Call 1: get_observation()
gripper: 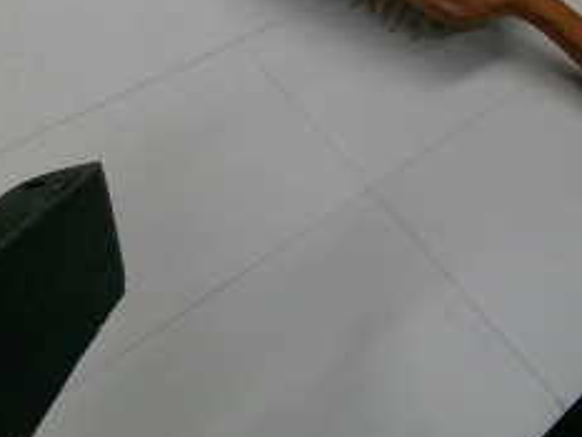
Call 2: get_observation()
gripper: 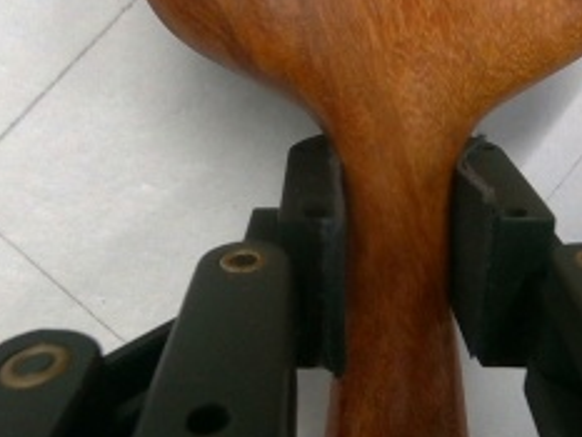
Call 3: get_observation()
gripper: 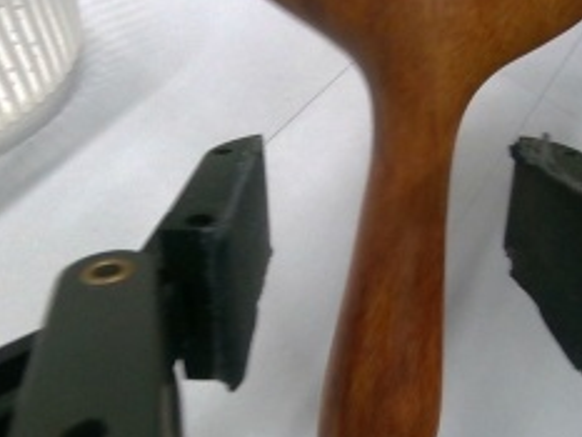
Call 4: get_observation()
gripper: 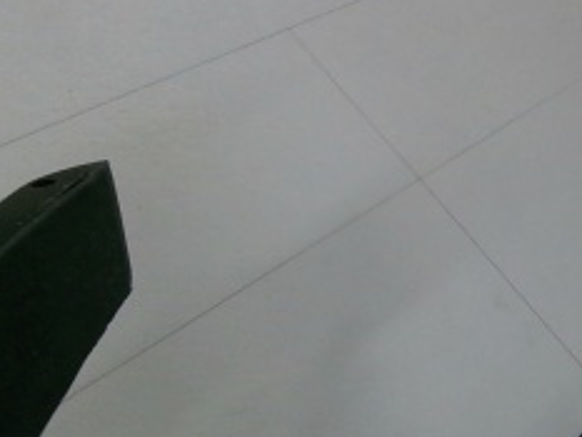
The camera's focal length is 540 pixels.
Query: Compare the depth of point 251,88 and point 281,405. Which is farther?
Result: point 251,88
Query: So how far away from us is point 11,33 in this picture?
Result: 9.1 inches
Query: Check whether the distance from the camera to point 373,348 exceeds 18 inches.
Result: no
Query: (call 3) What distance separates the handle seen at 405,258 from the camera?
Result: 4.5 inches
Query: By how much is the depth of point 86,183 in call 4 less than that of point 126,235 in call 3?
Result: 5.3 inches
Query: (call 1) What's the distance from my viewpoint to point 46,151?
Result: 8.4 inches
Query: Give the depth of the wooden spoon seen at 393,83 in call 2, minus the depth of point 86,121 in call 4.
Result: -5.1 inches
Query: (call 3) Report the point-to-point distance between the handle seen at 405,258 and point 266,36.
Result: 8.1 inches
